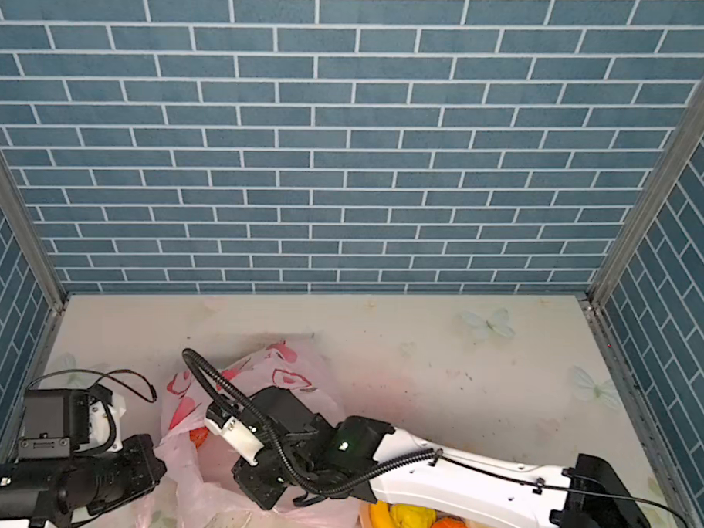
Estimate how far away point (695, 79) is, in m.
0.914
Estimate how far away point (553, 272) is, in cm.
123.4
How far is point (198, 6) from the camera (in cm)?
82.2
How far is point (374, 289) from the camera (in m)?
1.263
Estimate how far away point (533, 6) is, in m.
0.827
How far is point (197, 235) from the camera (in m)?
1.150
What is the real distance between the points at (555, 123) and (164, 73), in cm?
65.5
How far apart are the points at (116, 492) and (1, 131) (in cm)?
70.5
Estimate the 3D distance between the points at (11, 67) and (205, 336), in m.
0.563
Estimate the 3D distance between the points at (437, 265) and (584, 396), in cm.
39.0
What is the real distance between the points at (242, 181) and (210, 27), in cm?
26.5
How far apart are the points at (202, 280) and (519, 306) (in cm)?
69.5
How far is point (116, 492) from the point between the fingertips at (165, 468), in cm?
12.4
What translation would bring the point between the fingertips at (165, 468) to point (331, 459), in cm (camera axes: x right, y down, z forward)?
21.5, -4.6, -17.7
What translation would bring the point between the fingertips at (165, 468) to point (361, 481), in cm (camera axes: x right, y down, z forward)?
24.3, -3.0, -20.2
